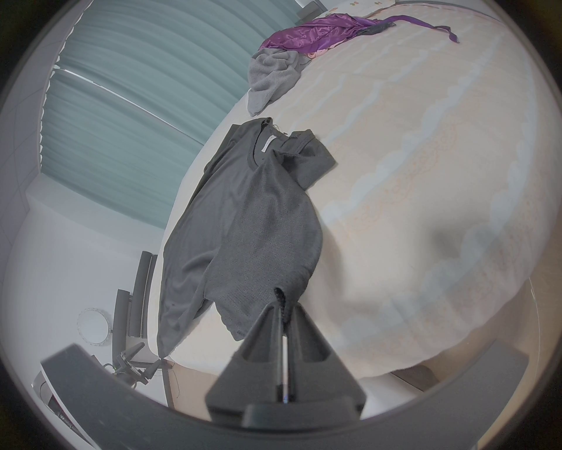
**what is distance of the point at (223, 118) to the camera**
128.1 cm

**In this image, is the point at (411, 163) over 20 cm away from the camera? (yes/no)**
no

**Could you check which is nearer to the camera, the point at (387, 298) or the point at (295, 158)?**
the point at (387, 298)

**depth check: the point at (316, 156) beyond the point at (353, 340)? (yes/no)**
yes

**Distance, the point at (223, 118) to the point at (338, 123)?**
162.4 cm

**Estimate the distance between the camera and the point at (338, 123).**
14.1 cm

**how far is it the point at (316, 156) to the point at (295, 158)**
2.3 cm

